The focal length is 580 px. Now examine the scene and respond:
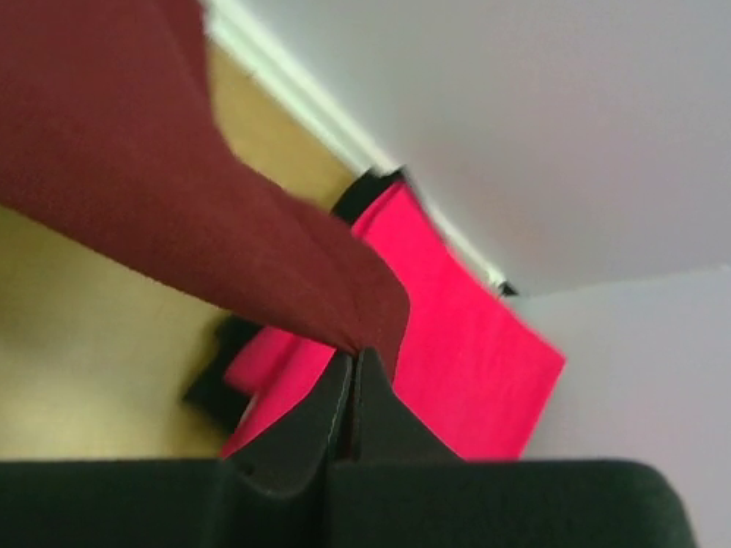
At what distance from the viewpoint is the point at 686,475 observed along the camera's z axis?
0.390 m

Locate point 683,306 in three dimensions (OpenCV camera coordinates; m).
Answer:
(0.264, 0.027, 0.472)

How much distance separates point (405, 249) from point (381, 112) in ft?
0.451

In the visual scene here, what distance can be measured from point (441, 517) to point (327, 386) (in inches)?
3.35

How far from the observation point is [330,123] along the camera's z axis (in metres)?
0.481

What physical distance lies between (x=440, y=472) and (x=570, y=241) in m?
0.519

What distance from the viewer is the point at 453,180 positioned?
51.2cm

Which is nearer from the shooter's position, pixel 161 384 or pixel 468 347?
pixel 161 384

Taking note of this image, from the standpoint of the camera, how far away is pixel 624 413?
453mm

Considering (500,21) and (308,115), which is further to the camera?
(308,115)

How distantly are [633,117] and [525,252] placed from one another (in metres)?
0.194

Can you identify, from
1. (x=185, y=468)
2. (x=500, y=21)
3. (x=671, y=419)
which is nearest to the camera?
(x=185, y=468)

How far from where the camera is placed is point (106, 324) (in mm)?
353

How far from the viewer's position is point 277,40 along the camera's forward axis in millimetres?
450

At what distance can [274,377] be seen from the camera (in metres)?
0.342

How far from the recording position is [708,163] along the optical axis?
1.293 ft

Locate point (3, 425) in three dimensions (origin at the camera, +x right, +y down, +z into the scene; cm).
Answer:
(-19.5, 8.2, 31.2)

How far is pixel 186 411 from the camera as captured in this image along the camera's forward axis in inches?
14.83

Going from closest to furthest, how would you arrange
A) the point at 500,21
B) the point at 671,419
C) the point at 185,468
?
the point at 185,468, the point at 500,21, the point at 671,419

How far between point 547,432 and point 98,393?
0.358 m

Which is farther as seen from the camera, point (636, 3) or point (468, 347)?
point (468, 347)

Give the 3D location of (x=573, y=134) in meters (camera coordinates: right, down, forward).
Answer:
(0.151, -0.102, 0.418)

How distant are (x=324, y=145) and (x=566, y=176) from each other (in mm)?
196
